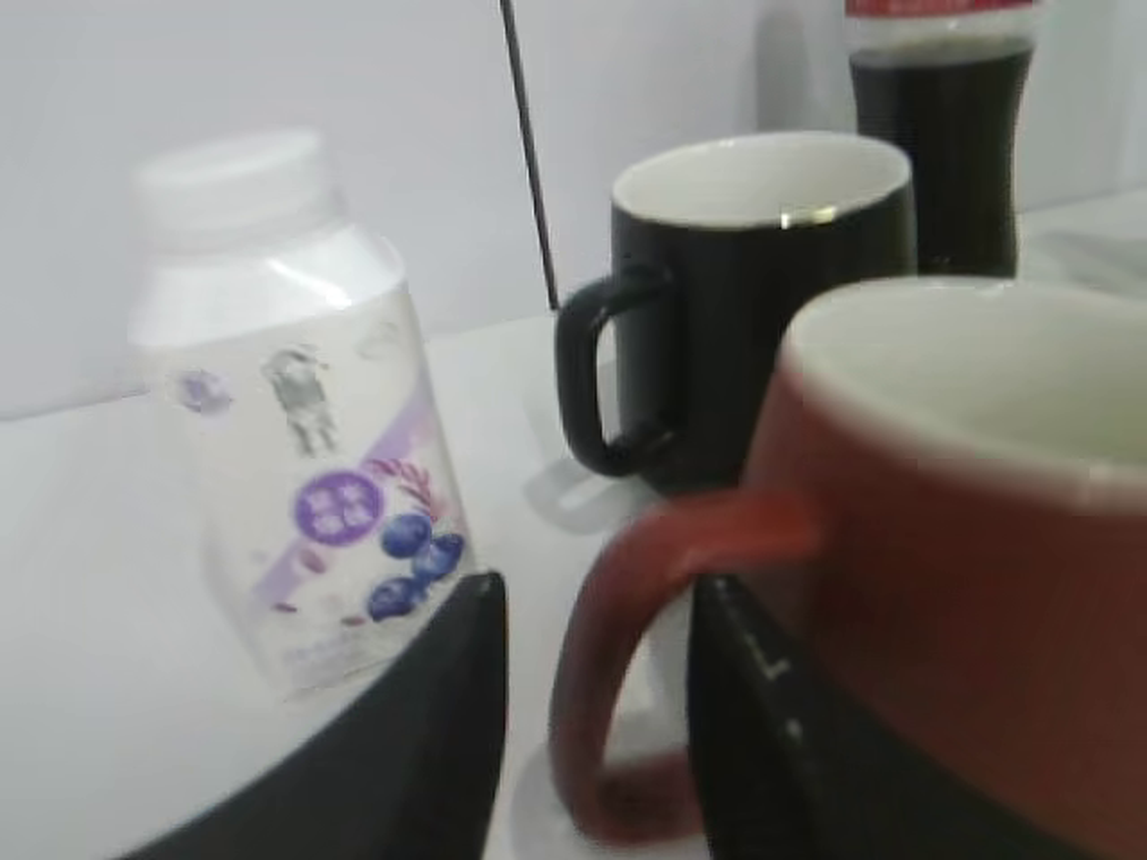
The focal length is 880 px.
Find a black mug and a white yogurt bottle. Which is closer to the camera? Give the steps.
Black mug: at (771, 305), depth: about 21.7 cm
White yogurt bottle: at (289, 486), depth: about 18.9 cm
Compare the depths: 18.9 < 21.7
Answer: white yogurt bottle
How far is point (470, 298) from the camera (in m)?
0.39
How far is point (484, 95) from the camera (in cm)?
35.9
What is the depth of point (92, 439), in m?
0.35
